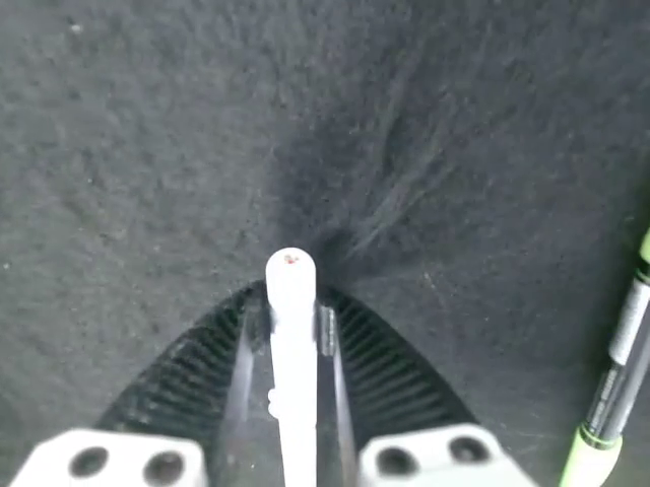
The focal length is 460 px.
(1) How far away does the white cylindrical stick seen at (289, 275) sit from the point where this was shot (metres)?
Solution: 0.115 m
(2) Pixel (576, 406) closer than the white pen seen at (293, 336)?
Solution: Nope
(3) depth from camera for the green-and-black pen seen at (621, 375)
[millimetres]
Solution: 134 mm
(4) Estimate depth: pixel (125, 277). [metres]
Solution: 0.137 m
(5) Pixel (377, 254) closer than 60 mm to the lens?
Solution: Nope
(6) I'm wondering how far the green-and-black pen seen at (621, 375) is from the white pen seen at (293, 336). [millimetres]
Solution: 96 mm
